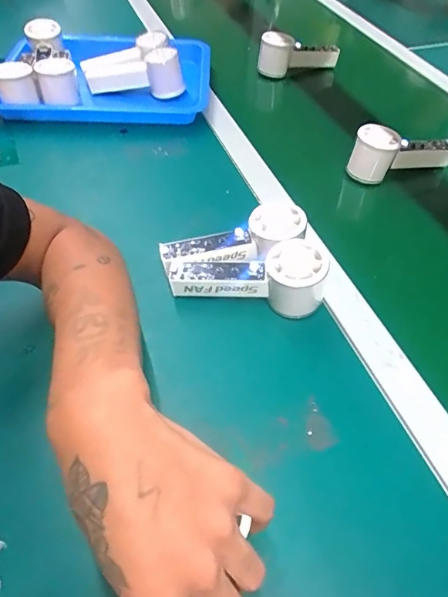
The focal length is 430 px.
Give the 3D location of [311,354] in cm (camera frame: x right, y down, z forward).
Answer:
(8.3, 5.3, 40.5)

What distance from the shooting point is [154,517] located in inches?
7.91

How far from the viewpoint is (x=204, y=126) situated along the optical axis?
0.669 m

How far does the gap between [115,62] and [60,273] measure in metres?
0.552

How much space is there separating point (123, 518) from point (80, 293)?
0.154m

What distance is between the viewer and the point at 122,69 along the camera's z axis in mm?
719

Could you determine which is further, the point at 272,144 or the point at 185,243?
the point at 272,144

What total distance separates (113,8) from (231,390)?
1169 millimetres

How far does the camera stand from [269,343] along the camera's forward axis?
415 mm

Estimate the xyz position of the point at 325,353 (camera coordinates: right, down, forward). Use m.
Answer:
(0.096, 0.053, 0.405)

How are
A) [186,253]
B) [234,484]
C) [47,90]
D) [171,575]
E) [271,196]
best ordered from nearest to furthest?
1. [171,575]
2. [234,484]
3. [186,253]
4. [271,196]
5. [47,90]

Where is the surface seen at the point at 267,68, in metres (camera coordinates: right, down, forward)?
(0.080, -0.427, 0.798)

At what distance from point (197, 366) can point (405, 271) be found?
39.0cm

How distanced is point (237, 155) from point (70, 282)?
390mm

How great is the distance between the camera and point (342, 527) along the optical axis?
31.4cm

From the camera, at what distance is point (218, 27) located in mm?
1208

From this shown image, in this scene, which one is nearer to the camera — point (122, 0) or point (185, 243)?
point (185, 243)

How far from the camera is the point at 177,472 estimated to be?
0.704ft

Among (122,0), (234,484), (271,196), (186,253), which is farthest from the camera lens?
(122,0)

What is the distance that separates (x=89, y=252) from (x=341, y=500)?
27.6 centimetres

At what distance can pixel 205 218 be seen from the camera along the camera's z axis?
487 millimetres

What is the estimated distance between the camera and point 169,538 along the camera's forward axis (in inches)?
7.84
